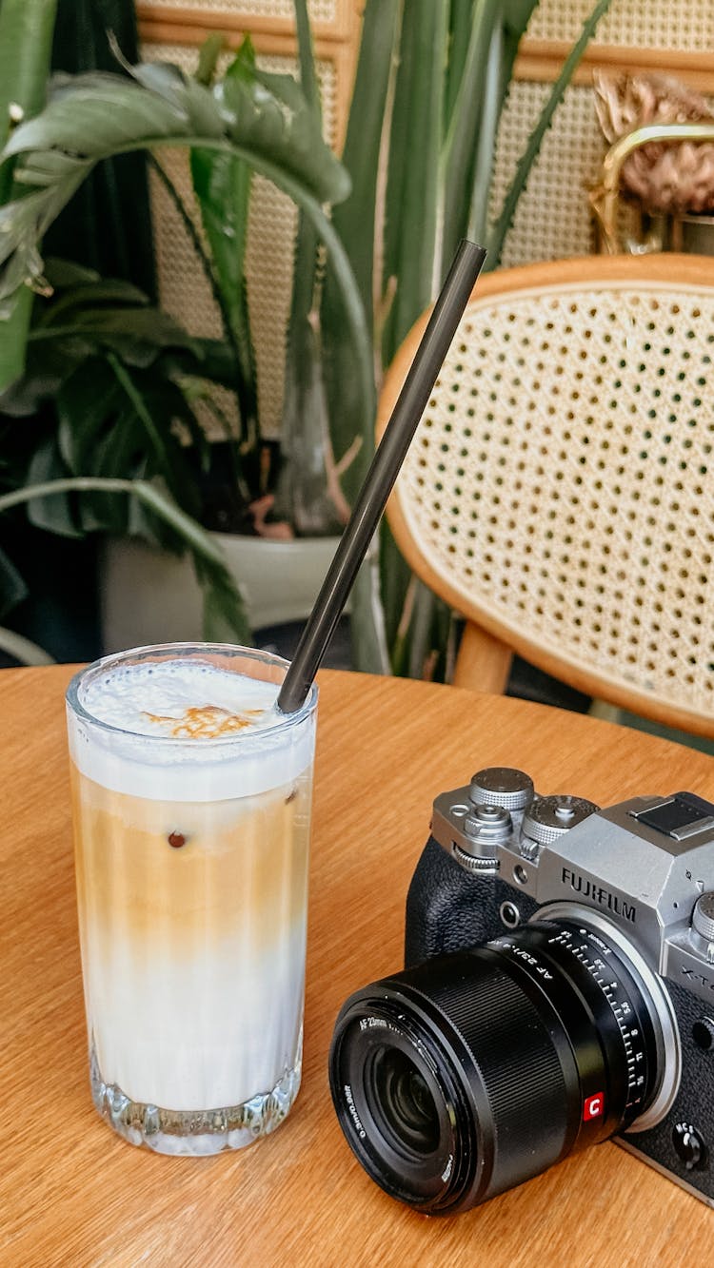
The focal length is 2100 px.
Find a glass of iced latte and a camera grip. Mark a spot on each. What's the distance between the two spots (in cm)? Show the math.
Glass of iced latte: at (193, 890), depth ≈ 58.3 cm
Camera grip: at (447, 907), depth ≈ 67.0 cm
Offset in the image plane ≈ 7.6 cm
Depth offset = 67.0 - 58.3 = 8.7 cm
Distance = √(offset in the image plane² + depth offset²) = √(7.6² + 8.7²) = 11.6 cm
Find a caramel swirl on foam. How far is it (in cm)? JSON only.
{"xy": [205, 722], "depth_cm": 59.2}
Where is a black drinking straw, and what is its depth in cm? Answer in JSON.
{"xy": [381, 475], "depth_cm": 57.4}
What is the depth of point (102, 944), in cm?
60.3
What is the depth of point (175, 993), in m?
0.59
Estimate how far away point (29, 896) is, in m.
0.73
